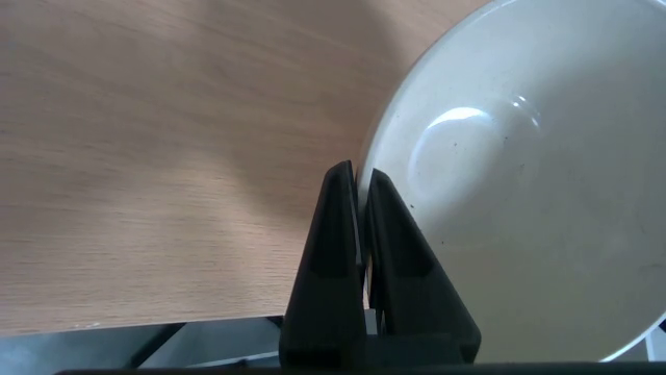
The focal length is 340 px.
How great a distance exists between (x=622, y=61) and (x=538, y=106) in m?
0.04

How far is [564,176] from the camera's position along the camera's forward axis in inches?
6.79

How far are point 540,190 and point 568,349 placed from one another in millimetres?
76

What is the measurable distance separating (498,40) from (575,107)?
0.196 feet

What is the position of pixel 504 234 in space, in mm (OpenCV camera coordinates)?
(91, 23, 181)

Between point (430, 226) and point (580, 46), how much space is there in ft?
0.34

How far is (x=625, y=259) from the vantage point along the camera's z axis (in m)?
0.16

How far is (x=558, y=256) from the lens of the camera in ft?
0.56

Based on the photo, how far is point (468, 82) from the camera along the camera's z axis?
152 mm

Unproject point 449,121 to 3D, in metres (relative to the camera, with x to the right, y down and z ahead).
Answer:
(0.057, -0.035, 0.166)

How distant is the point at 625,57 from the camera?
14.4 cm

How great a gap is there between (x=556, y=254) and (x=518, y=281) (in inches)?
0.92

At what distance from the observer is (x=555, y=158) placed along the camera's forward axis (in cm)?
17.3

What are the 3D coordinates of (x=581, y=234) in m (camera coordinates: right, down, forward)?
(0.124, 0.021, 0.169)

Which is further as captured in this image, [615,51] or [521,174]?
[521,174]

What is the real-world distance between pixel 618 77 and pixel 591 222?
0.223ft

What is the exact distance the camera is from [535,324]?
161mm

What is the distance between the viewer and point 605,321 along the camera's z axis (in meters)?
0.15

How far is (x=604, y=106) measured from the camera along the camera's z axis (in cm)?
15.6
